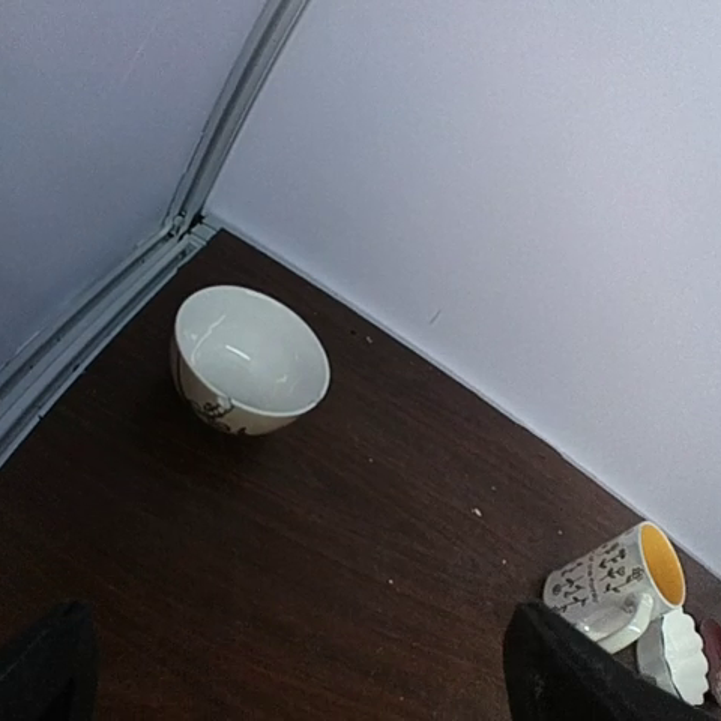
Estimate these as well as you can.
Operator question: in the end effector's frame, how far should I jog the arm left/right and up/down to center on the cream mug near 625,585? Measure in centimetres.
Right: 27.4 centimetres and down: 21.5 centimetres.
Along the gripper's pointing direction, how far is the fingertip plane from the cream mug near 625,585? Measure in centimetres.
Around 17.7 centimetres.
